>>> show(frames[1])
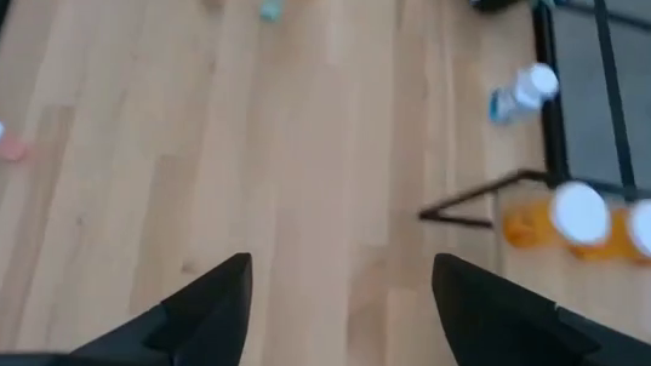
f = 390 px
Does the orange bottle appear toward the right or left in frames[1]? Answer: Right
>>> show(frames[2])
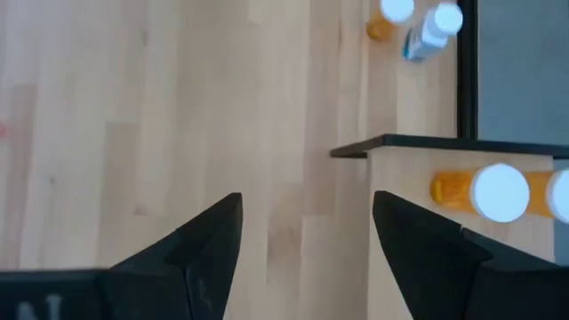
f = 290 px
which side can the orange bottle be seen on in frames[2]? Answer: Right
